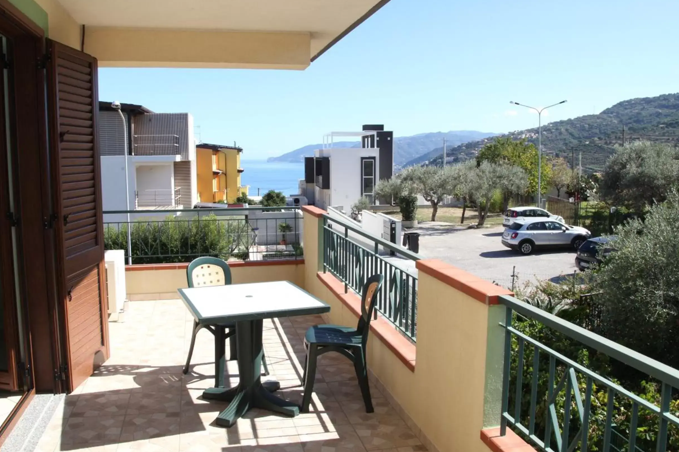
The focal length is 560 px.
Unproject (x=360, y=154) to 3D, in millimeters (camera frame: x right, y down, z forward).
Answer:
(1386, -4874, 37827)

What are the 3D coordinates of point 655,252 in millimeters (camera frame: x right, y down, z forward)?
(5797, 481, 10461)

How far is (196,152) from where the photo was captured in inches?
1493

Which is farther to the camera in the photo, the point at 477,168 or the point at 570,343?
the point at 477,168

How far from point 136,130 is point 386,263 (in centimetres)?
2857

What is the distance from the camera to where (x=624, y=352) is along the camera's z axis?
1.73 meters

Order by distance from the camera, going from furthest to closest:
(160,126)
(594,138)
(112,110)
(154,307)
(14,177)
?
1. (594,138)
2. (160,126)
3. (112,110)
4. (154,307)
5. (14,177)

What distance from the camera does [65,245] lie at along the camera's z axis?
3.77 metres

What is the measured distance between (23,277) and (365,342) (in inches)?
90.8

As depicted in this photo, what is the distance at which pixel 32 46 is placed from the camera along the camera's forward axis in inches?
138

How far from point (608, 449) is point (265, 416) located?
2156mm

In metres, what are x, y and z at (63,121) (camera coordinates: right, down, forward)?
(-1.90, -0.72, 3.75)

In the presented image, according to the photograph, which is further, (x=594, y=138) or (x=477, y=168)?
(x=594, y=138)

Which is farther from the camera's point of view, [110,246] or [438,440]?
[110,246]

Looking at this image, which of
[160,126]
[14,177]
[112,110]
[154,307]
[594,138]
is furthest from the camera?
[594,138]

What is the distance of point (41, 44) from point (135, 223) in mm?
3622

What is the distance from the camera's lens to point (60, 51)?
12.2 ft

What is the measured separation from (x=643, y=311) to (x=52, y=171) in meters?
9.79

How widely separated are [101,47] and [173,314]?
275 centimetres

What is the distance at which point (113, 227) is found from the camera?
7572 mm

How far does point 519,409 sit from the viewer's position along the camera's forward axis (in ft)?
7.85

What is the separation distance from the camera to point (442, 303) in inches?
115

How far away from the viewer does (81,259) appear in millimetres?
4052
